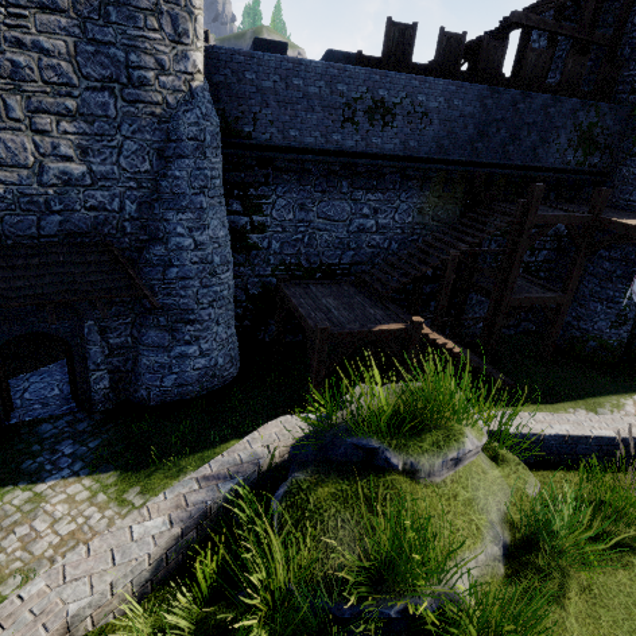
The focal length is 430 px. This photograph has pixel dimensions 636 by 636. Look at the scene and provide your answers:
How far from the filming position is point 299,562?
12.2 feet

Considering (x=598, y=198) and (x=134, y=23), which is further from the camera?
(x=598, y=198)

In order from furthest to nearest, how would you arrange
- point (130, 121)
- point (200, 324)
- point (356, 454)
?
point (200, 324), point (130, 121), point (356, 454)

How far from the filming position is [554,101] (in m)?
16.8

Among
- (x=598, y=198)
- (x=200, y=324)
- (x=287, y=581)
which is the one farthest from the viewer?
(x=598, y=198)

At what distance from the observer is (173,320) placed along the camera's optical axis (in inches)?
503

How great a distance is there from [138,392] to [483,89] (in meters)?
15.8

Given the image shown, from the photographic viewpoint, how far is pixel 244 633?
317 centimetres

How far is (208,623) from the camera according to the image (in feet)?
11.5

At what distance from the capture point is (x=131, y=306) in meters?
12.5

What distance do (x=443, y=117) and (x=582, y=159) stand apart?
7.25 metres

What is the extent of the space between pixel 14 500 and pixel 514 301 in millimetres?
16356

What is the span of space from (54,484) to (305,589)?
9.73m

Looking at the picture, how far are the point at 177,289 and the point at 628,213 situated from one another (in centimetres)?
1744

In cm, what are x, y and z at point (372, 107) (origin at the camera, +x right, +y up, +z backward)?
(181, 714, -1447)

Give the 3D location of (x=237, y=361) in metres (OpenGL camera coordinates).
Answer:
(-2.84, -1.51, -15.07)

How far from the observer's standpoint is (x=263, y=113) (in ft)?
43.8

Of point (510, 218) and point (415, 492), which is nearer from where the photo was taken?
point (415, 492)

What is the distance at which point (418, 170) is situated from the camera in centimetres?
1658

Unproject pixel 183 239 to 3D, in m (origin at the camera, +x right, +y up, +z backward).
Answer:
(-3.79, 2.23, -11.93)

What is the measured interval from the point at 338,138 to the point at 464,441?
40.9ft

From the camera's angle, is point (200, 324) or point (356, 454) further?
point (200, 324)

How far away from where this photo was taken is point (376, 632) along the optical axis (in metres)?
3.43
